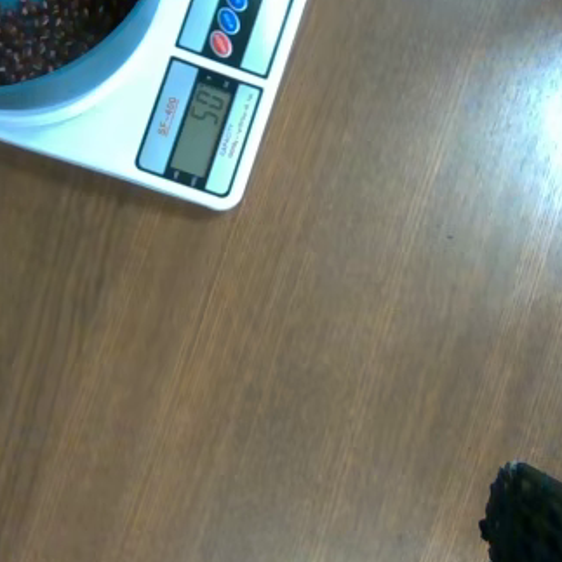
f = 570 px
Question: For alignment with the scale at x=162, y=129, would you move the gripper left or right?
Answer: left

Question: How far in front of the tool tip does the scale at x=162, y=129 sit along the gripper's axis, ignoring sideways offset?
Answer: 25.6 centimetres

